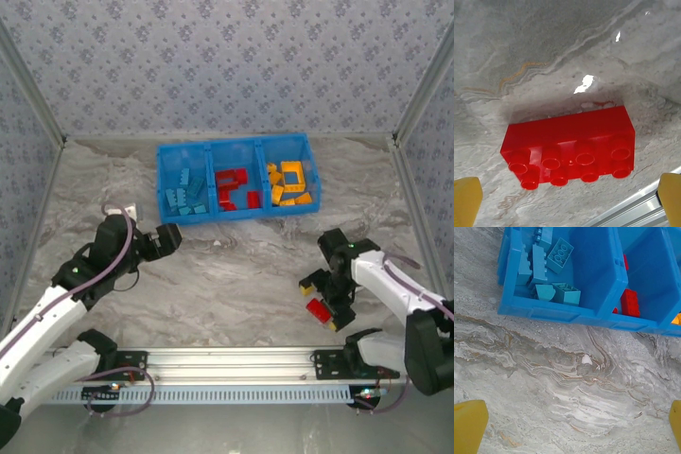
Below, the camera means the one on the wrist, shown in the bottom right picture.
Only counting the approach direction, the bin at 563,315 is forward of the fingertip plane by 195 mm.
Centering the tool tip on the bin at 563,315 calls for a sideways translation of 21 mm left.
